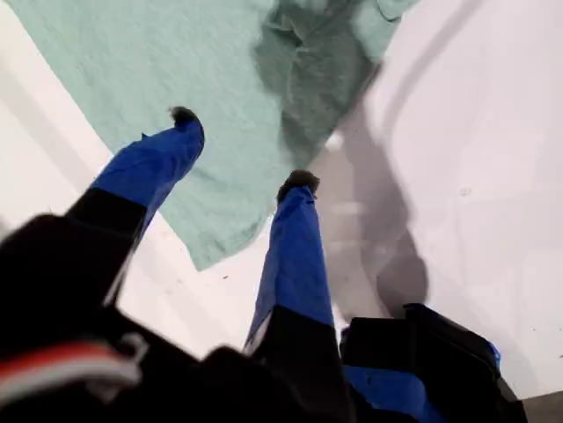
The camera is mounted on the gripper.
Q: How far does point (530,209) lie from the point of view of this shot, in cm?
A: About 23.3 cm
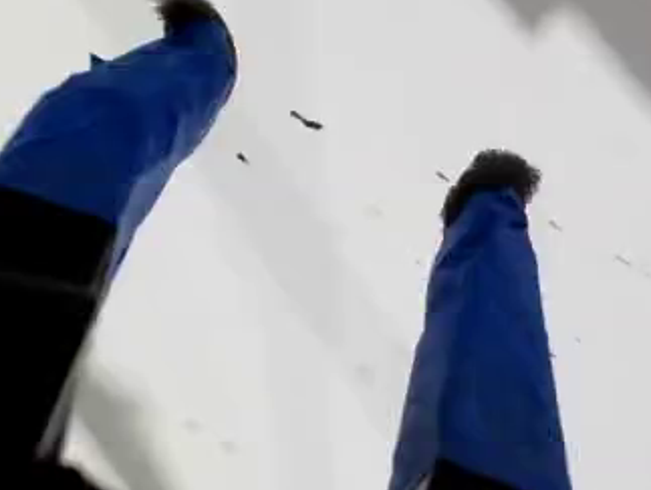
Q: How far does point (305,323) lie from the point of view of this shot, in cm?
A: About 27.2 cm
